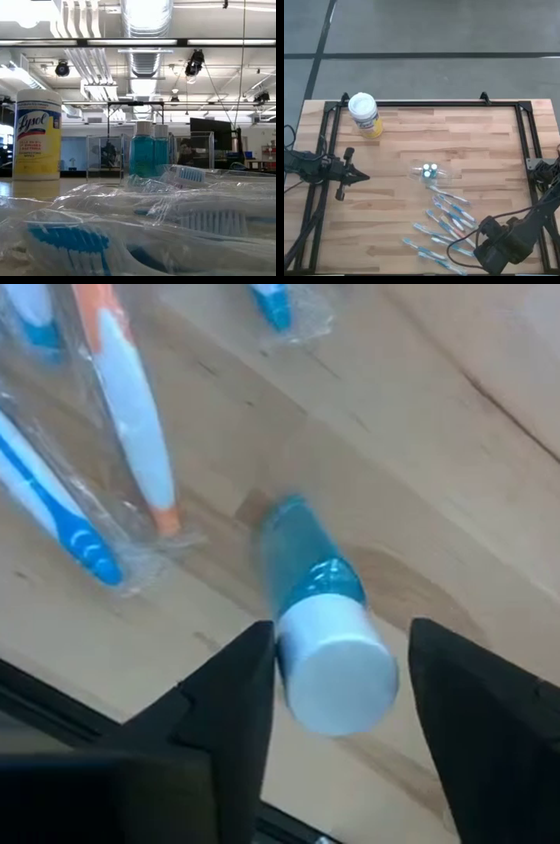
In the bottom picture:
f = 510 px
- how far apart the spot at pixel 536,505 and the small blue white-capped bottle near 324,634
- 13 cm.
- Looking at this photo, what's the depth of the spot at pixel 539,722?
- 6 cm.
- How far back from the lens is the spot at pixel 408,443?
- 17 cm.
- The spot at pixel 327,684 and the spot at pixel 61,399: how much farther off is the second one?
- 7 cm.
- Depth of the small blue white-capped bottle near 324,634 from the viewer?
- 9 cm.
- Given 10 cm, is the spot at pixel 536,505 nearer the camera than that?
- No.
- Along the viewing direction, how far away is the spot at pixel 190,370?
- 16 cm.
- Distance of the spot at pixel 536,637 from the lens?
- 20 cm.
